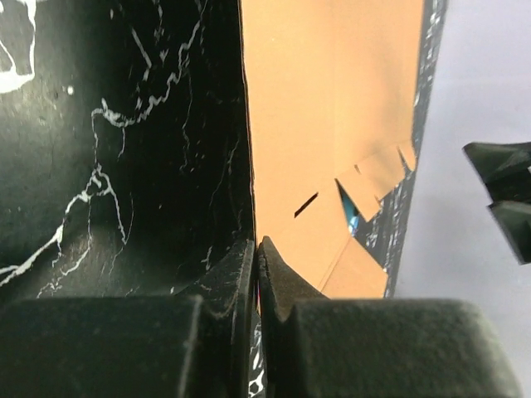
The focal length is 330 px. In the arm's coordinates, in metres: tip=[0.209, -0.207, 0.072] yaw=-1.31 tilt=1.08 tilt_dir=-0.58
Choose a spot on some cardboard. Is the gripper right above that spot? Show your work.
Cardboard: at (330, 64)
Where the gripper would land: (169, 219)
Error right in the picture: about 0.189 m
Error up in the picture: about 0.107 m
Picture right, in the arm's axes = (cos(yaw), sin(yaw)) = (cos(-1.31), sin(-1.31)) = (0.258, -0.966)
Picture up, in the arm's axes = (-sin(yaw), cos(yaw)) = (0.966, 0.258)
Move = error right * picture right + error up * picture up = 0.189 * (0.258, -0.966) + 0.107 * (0.966, 0.258) = (0.152, -0.155) m
Goal = tip + move = (0.209, -0.207) + (0.152, -0.155) = (0.361, -0.362) m
Distance to move = sqrt(0.152^2 + (-0.155)^2) = 0.217 m
Lined up (within 0.02 m)? 0.217 >= 0.02, so no
